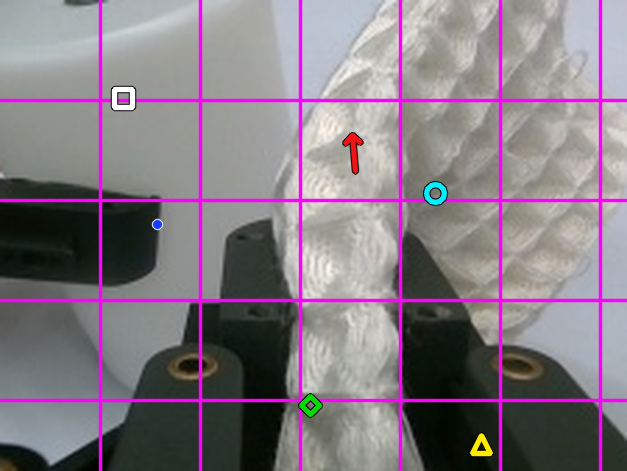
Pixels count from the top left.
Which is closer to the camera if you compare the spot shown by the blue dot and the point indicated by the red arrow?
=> the point indicated by the red arrow
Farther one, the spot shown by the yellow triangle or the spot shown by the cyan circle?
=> the spot shown by the cyan circle
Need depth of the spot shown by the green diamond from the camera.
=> about 2.9 in
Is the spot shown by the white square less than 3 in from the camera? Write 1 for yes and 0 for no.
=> 0
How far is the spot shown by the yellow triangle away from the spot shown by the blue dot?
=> about 4.1 in
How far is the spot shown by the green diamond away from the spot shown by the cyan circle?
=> about 2.3 in
